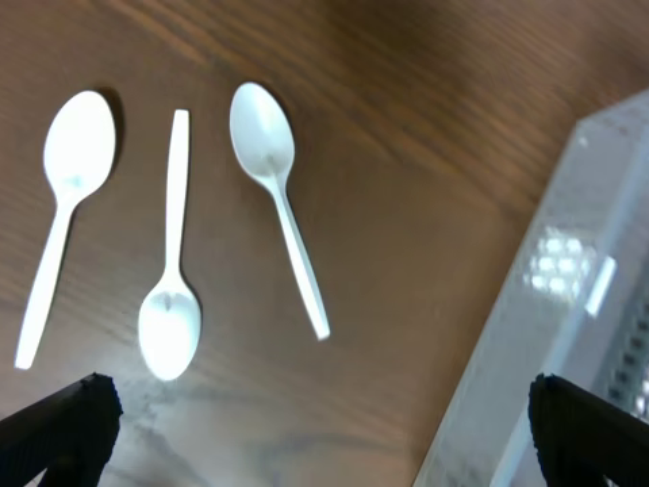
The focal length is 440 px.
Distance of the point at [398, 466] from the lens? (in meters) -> 0.308 meters.
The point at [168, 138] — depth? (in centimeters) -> Depth: 27.2 centimeters.
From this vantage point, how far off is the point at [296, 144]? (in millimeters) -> It's about 288 millimeters away.
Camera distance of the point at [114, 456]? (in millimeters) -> Estimated at 270 millimeters.
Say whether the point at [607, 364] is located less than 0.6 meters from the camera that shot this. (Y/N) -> Y
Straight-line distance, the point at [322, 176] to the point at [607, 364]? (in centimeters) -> ~25.7 centimeters
